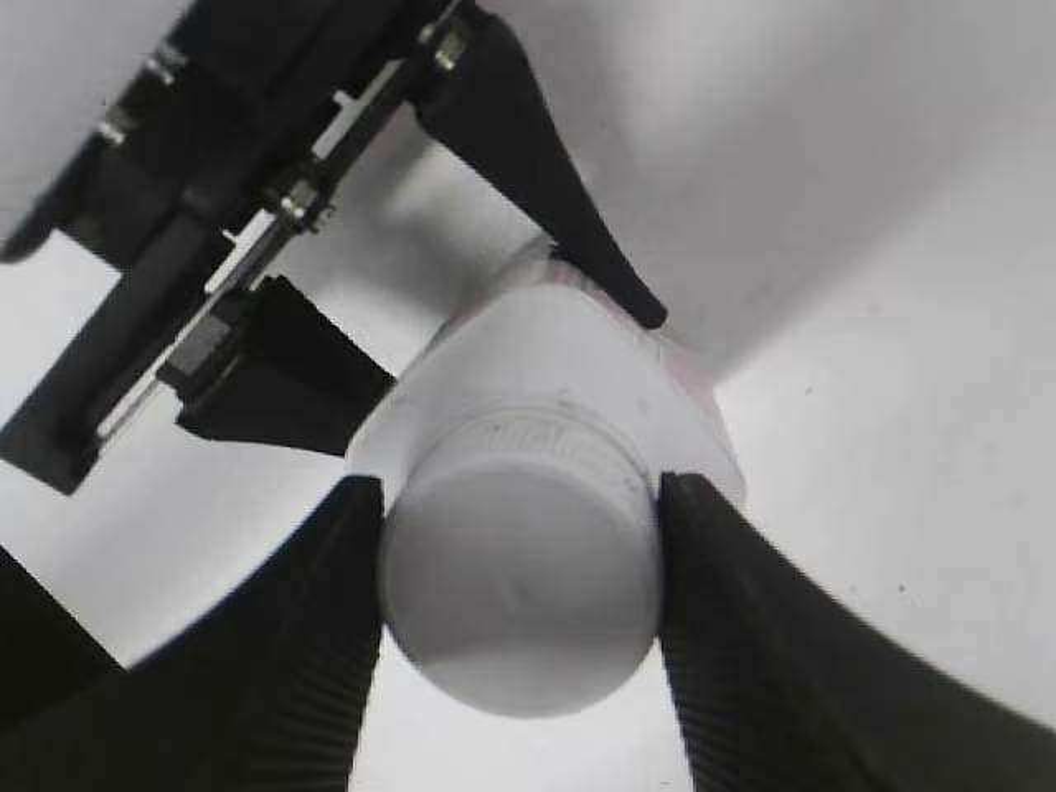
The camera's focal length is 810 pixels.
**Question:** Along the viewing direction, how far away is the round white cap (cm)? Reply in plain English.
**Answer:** It's roughly 11 cm from the lens.

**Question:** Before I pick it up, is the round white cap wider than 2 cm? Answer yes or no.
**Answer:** yes

